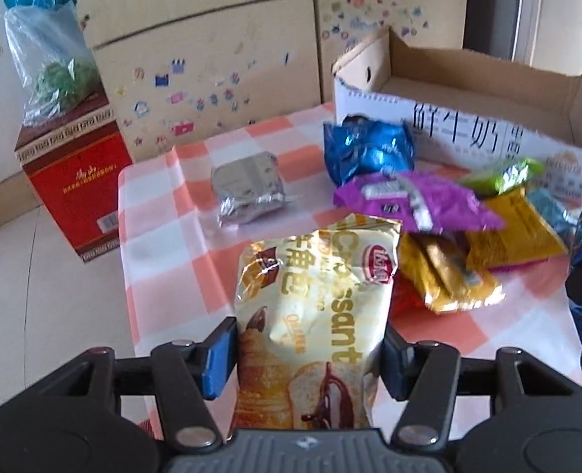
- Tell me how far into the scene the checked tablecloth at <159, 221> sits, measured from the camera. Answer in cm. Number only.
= 34
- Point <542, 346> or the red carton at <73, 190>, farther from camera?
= red carton at <73, 190>
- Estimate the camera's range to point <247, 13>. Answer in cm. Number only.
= 38
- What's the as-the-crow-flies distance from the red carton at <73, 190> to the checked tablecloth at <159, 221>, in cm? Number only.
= 39
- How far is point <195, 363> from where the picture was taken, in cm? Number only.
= 10
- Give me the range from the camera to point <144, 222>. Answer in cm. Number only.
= 35
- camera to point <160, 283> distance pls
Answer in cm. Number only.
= 29
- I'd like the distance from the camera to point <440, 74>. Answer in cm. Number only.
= 46
